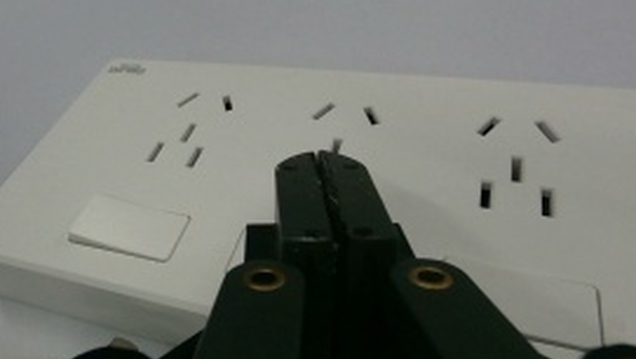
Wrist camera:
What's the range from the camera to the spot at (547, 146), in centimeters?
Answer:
12.7
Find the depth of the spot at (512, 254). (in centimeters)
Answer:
10.8
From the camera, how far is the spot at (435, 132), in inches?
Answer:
5.3
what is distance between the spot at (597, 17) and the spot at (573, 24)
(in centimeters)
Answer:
1.0
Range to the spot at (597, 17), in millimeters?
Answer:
203
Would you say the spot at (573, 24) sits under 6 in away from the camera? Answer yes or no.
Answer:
No.
